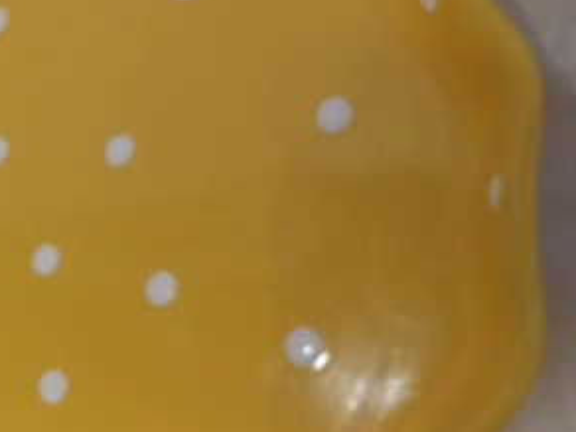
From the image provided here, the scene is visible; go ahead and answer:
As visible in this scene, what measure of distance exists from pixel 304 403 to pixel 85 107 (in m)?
0.08

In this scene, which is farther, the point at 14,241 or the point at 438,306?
the point at 14,241

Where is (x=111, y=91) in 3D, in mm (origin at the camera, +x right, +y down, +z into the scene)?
(-38, -27, 215)

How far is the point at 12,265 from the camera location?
0.21 m

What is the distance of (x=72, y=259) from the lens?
0.21 meters

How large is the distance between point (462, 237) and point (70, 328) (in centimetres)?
8.2

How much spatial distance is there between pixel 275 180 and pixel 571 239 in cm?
6.7

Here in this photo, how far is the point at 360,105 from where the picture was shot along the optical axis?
195 millimetres

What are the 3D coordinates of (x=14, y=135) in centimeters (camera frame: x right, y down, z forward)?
(-6.1, -1.8, 22.0)

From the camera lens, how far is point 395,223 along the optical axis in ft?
0.61

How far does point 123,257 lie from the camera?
0.20m

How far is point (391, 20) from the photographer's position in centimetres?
19.7

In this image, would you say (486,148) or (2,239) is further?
(2,239)

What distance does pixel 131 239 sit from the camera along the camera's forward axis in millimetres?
204

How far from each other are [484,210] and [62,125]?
0.10 m

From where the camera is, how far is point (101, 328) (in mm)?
201

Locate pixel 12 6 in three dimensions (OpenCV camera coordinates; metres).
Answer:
(-0.065, -0.049, 0.230)

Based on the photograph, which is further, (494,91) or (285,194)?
(285,194)

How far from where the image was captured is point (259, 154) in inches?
7.87

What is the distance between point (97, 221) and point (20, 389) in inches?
1.51
